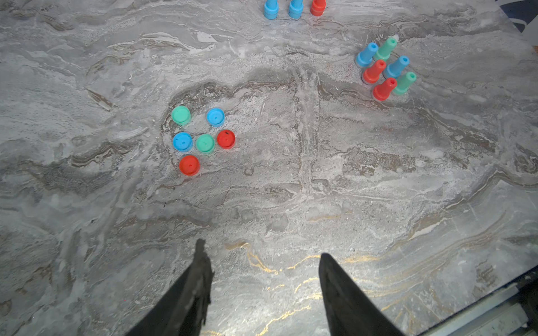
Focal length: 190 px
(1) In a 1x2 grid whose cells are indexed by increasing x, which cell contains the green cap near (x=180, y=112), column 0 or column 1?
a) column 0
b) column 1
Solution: a
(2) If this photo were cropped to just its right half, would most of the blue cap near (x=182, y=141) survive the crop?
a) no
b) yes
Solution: a
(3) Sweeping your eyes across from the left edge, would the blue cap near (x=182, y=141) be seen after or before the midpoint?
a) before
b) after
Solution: a
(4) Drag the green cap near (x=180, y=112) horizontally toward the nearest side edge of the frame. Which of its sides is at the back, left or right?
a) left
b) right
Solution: b
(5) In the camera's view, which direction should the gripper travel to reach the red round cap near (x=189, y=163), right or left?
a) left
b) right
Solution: a
